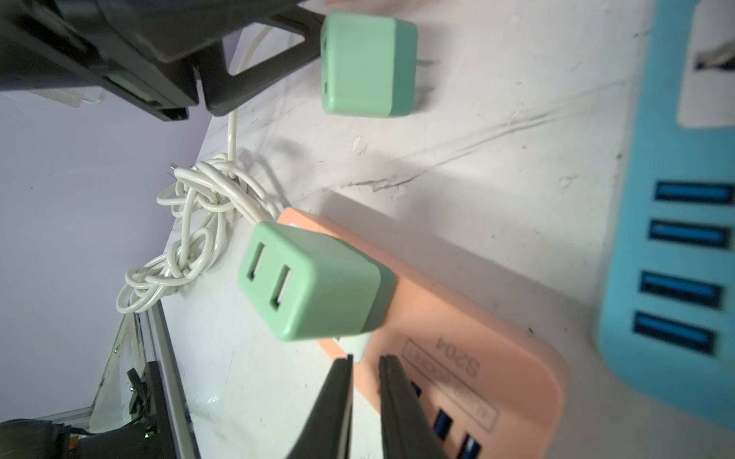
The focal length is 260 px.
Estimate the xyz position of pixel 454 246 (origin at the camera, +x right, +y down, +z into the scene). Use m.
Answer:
(0.044, 0.009, 0.123)

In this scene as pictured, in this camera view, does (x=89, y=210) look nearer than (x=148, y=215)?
Yes

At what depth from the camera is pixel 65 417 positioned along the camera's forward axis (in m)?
0.497

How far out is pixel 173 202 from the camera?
11.30 inches

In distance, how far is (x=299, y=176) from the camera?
0.217 m

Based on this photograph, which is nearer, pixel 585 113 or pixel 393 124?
pixel 585 113

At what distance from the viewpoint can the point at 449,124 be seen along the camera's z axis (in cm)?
13.6

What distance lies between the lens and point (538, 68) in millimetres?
114

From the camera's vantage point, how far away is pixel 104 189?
0.408 m

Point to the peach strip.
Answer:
(458, 317)

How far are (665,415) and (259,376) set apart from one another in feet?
0.726

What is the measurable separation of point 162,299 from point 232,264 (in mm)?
220

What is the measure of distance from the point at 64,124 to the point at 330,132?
42.7cm

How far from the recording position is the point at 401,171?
0.496ft

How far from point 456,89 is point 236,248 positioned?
24.3cm

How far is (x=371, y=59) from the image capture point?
0.127m

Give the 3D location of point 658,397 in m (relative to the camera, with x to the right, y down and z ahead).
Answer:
(0.066, 0.036, 0.058)

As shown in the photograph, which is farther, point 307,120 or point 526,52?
point 307,120
